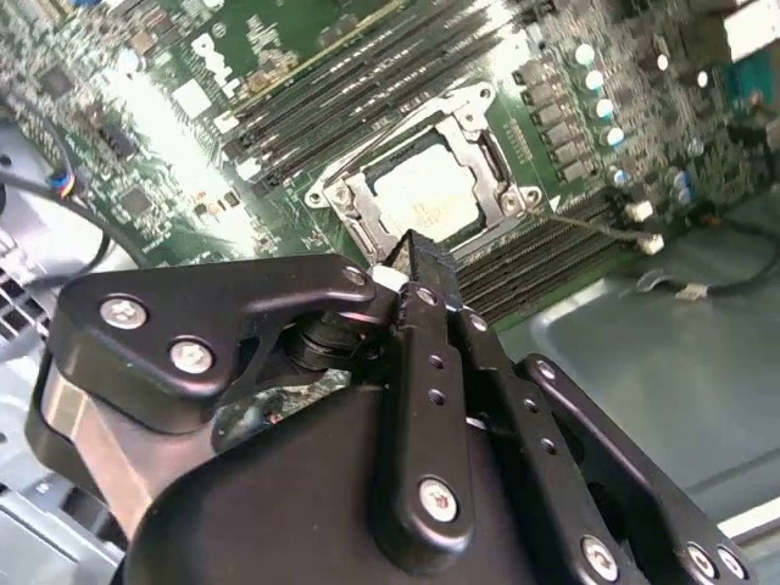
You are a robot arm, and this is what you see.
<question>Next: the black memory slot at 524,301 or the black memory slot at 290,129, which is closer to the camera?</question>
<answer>black memory slot at 290,129</answer>
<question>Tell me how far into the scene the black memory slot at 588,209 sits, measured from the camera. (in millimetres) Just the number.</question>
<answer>251</answer>
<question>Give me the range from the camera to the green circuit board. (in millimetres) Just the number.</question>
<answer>225</answer>
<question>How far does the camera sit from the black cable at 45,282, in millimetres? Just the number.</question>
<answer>257</answer>
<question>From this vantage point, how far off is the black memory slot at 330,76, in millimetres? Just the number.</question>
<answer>216</answer>
